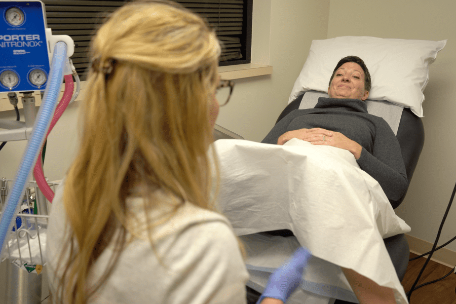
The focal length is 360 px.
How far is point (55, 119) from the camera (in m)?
0.95
